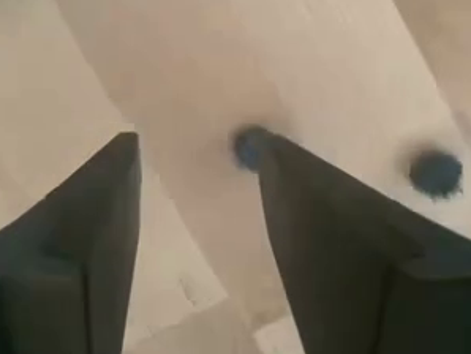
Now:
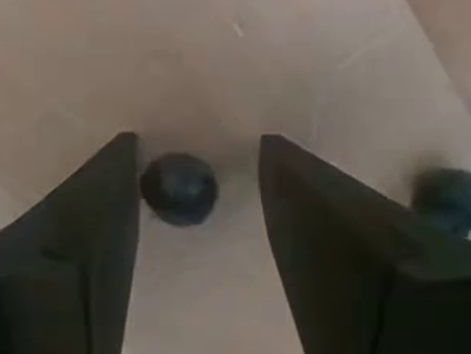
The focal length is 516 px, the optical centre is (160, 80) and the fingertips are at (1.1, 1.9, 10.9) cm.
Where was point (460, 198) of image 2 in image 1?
[442, 171]
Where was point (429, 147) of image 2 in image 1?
[425, 137]
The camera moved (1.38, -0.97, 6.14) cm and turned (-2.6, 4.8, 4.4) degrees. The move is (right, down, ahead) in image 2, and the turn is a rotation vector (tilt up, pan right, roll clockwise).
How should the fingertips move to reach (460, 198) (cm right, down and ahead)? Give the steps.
Same point in image 1: (442, 171)
Lens distortion: small
Corrected for the turn = (442, 171) rotated by (2.6, -4.8, -4.4) degrees = (392, 125)
Parallax in y = 125 - 198 = -73 px
Pixels from centre = 125 - 80 = 45 px
Depth = (focal length * move down - pixels from centre * move ahead) / parallax = (516 * (-0.97) - 45 * 6.14) / (-73) = (-500.52 - 276.3) / (-73) = -776.82 / (-73) = 10.6 cm
Right of the camera = (x - centre x) * depth / focal length = (460 - 160) * 10.6 / 516 = 6.2 cm
Down from the camera = (y - centre y) * depth / focal length = (198 - 80) * 10.6 / 516 = 2.4 cm
Offset = (right, down, depth) - fingertips = (6.2, 2.4, 10.6) - (1.1, 1.9, 10.9) = (5.1, 0.5, -0.3) cm
Between the fingers? no
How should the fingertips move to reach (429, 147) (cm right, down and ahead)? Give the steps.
Same point in image 1: (425, 137)
Lens distortion: small
Corrected for the turn = (425, 137) rotated by (2.6, -4.8, -4.4) degrees = (374, 94)
Parallax in x = 374 - 429 = -55 px
Pixels from centre = 374 - 160 = 214 px
Depth = (focal length * move right - pixels from centre * move ahead) / parallax = (516 * 1.38 - 214 * 6.14) / (-55) = (712.08 - 1313.96) / (-55) = -601.88 / (-55) = 10.9 cm
Right of the camera = (x - centre x) * depth / focal length = (429 - 160) * 10.9 / 516 = 5.7 cm
Down from the camera = (y - centre y) * depth / focal length = (147 - 80) * 10.9 / 516 = 1.4 cm
Offset = (right, down, depth) - fingertips = (5.7, 1.4, 10.9) - (1.1, 1.9, 10.9) = (4.6, -0.5, 0.0) cm
Between the fingers? maybe
